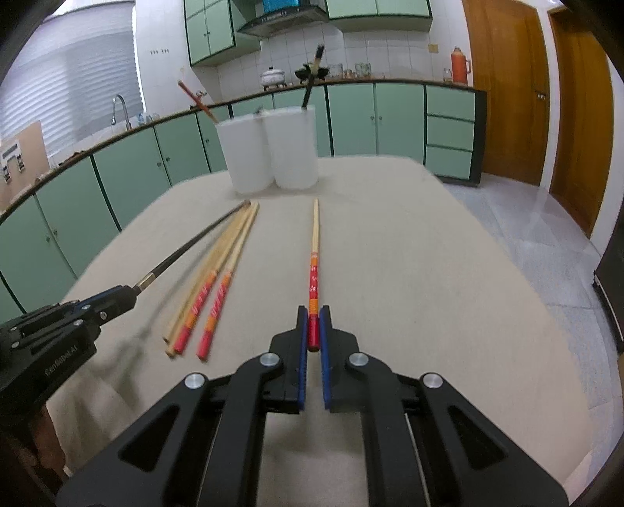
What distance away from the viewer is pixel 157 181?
4.348ft

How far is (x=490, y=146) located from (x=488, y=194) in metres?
0.714

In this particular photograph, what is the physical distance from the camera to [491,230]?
106.1 cm

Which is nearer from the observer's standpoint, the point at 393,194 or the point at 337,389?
the point at 337,389

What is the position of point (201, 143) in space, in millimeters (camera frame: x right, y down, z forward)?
(-905, -902, 1637)

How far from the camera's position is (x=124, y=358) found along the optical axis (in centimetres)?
13.6

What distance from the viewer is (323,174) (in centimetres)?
39.7

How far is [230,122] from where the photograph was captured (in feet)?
0.966

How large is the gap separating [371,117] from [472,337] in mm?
1775

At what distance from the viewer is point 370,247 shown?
0.220 meters

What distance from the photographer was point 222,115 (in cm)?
177.9

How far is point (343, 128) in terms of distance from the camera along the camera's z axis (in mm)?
1643

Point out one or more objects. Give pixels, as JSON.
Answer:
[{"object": "wooden chopstick", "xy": [314, 250]}]

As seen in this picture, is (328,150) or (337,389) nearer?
(337,389)

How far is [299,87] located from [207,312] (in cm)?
192.2

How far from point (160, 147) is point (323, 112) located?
1.229 m

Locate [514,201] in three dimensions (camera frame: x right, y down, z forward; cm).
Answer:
(154.4, -41.2, 131.4)

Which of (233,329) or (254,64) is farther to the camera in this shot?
(254,64)
